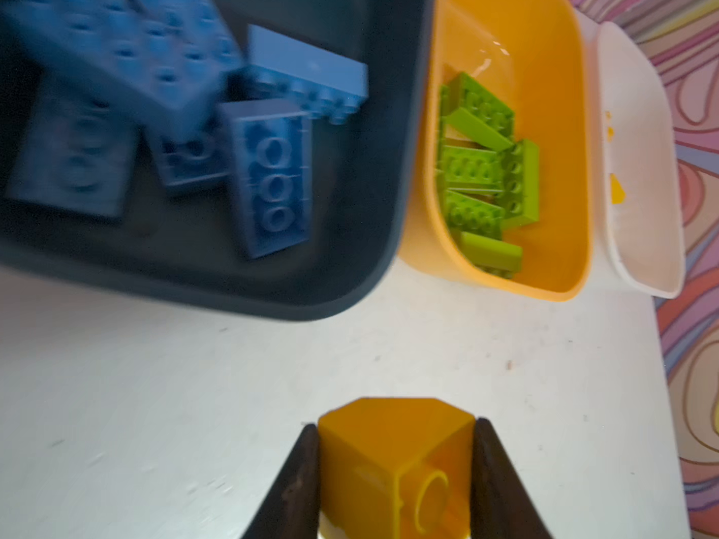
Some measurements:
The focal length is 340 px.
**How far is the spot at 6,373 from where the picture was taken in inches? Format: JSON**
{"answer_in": 6}

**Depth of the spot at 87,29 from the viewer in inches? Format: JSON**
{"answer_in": 5}

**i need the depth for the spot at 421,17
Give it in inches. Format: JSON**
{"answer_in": 7}

